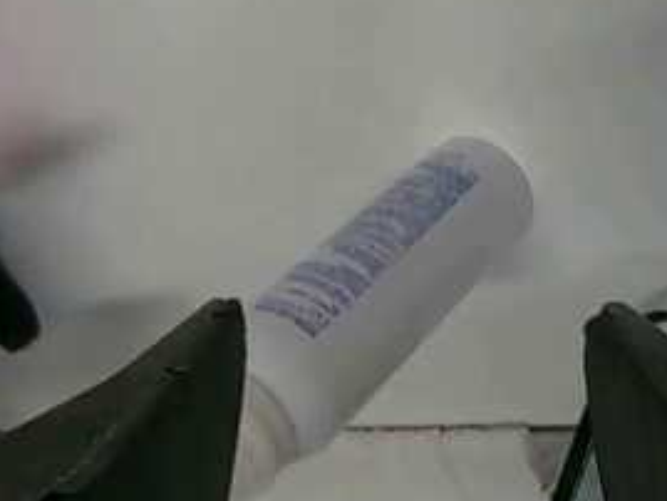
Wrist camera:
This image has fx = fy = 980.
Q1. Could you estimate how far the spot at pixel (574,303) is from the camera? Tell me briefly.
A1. About 34.5 cm from the camera.

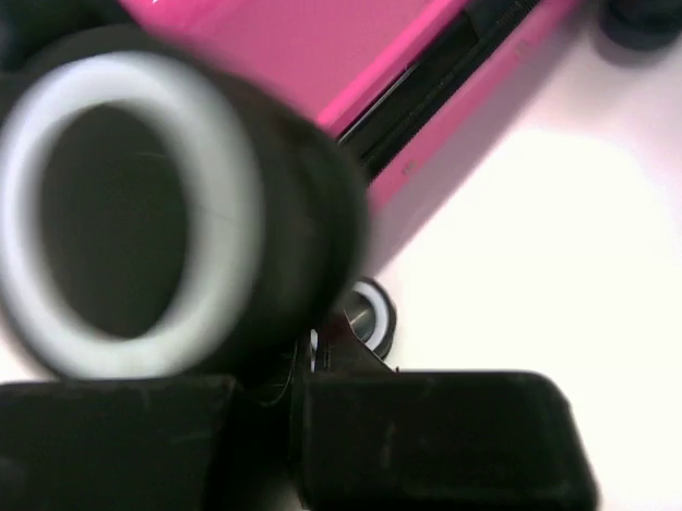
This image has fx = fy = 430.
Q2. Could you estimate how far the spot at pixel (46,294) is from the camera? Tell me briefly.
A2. About 9.2 cm from the camera.

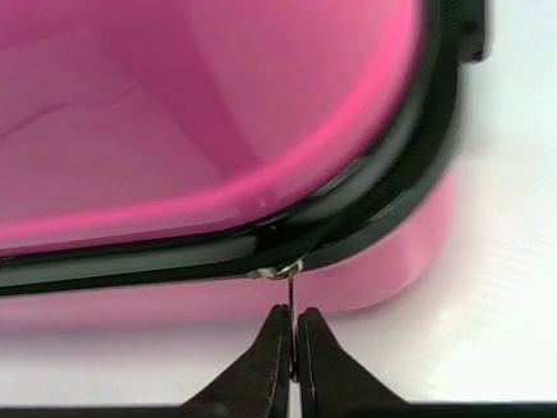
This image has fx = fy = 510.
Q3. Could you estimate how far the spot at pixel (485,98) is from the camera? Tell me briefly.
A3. About 26.8 cm from the camera.

